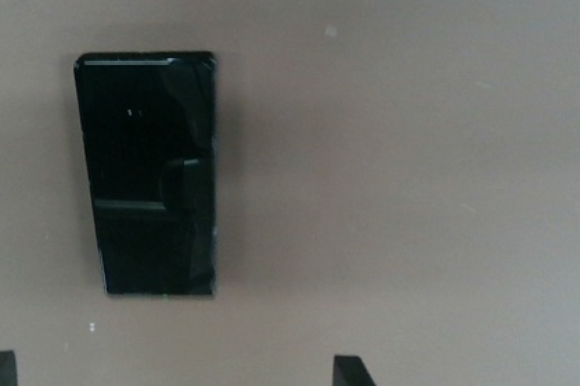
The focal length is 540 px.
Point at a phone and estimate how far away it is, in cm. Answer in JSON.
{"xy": [147, 175], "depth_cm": 30.0}
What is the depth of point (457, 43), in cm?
27.6
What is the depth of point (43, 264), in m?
0.344
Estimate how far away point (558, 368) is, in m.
0.400
